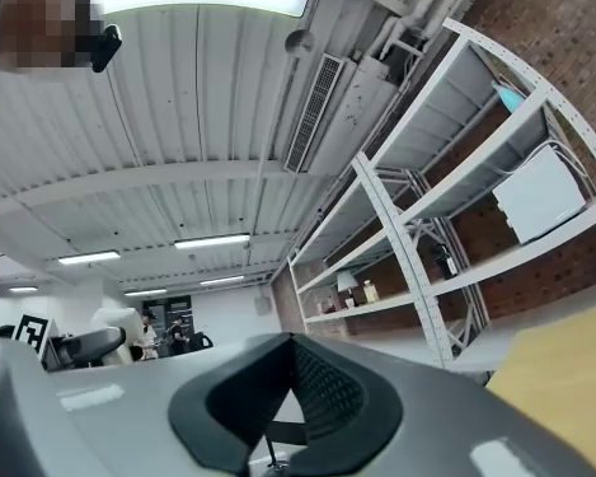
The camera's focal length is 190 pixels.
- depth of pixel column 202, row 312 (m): 5.05
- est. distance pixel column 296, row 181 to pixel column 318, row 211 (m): 0.93
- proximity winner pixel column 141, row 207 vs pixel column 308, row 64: pixel column 308, row 64
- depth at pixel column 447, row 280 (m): 0.76
